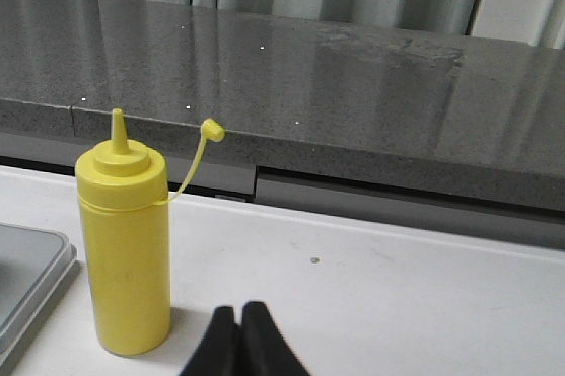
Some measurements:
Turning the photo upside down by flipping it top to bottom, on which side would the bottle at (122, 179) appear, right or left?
Left.
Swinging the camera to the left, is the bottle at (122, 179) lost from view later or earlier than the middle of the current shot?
Later.
